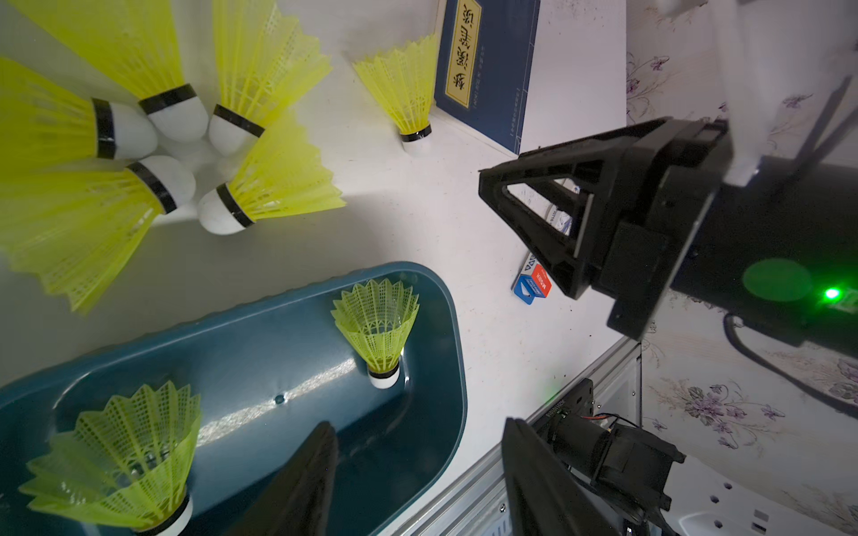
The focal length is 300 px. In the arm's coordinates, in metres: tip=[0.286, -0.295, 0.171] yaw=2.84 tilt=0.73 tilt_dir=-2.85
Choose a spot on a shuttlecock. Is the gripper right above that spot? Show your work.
Shuttlecock: pixel (272, 64)
Spot straight below the gripper: (298, 322)
Gap right in the image ≈ -0.018 m
Gap up in the image ≈ 0.147 m
Image right, in the arm's axes = (cos(yaw), sin(yaw)) = (cos(2.84), sin(2.84)) = (-0.955, 0.297)
Image up, in the arm's axes = (-sin(yaw), cos(yaw)) = (-0.297, -0.955)
Move = gap right × image right + gap up × image up = -0.018 × (-0.955, 0.297) + 0.147 × (-0.297, -0.955) = (-0.026, -0.146) m
New position = tip + move = (0.286, -0.295) + (-0.026, -0.146) = (0.260, -0.441) m
Length of the move = √((-0.026)² + (-0.146)²) = 0.148 m
Lined up (within 0.02 m)? 0.148 ≥ 0.02, so no
